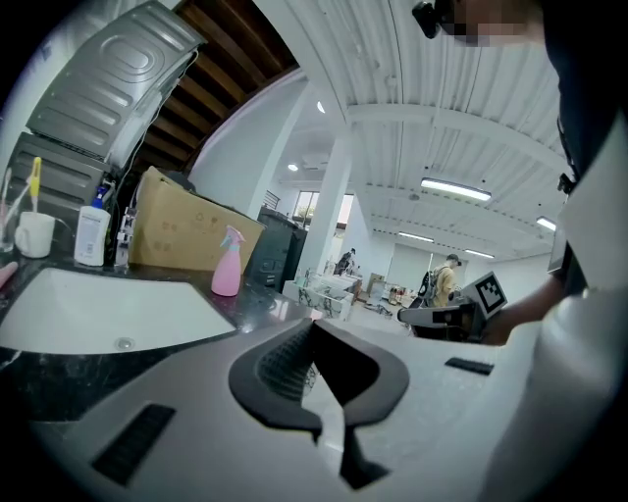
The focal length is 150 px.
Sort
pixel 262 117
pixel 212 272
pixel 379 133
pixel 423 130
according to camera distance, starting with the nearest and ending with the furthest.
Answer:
pixel 212 272 < pixel 262 117 < pixel 423 130 < pixel 379 133

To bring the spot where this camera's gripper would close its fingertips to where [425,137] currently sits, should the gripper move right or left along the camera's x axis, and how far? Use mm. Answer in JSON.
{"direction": "right", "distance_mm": 1503}

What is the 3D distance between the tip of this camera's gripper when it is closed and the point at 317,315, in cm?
38.5

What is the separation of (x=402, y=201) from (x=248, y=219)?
370.7cm

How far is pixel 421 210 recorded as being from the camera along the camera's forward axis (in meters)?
3.205

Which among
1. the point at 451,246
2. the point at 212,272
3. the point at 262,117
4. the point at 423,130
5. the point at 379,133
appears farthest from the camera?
the point at 451,246

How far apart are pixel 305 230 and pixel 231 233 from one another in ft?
4.797

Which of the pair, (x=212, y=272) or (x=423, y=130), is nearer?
(x=212, y=272)

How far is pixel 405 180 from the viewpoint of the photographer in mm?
2543

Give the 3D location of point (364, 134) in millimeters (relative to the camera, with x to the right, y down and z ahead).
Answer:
(759, -1711, 1817)

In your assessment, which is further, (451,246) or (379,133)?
(451,246)

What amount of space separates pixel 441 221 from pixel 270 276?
4395mm

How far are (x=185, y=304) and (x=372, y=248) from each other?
14.230 feet

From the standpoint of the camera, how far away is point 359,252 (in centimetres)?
422.6

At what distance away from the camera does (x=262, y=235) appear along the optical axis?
1.213 metres

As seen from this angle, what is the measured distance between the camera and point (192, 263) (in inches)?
19.27

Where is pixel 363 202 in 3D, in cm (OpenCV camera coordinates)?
(129.0, -121.1, 361.8)

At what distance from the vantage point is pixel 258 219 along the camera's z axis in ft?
3.801

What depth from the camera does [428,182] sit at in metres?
1.838

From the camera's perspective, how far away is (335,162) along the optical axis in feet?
5.607

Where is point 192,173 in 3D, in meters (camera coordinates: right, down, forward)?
(-1.724, -1.091, 1.624)

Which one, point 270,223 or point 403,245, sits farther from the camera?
point 403,245

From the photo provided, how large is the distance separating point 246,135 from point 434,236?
481.7 centimetres

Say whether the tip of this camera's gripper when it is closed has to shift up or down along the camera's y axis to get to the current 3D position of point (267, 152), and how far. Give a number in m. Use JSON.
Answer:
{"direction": "up", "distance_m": 0.759}

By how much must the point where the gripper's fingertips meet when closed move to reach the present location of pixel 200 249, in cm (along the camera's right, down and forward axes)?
(-45.7, -5.2, 39.5)

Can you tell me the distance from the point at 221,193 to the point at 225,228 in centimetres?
77.6

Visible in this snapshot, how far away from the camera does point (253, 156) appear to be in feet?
3.286
